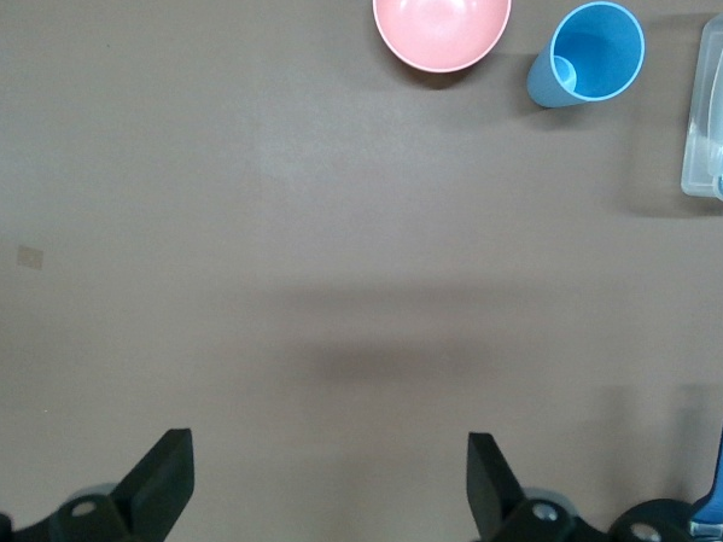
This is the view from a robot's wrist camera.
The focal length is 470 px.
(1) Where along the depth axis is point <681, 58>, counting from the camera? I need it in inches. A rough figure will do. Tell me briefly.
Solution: Roughly 20 in.
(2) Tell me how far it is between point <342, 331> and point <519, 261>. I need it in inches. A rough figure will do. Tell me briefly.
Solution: Best guess: 9 in.
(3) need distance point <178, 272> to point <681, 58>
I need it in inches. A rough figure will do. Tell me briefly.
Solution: Roughly 24 in.
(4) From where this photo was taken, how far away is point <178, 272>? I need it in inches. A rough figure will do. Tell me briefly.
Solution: About 22 in from the camera.
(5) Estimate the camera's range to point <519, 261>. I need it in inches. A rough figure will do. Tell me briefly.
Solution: That's 21 in.
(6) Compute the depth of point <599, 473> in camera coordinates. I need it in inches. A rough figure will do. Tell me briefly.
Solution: About 23 in.
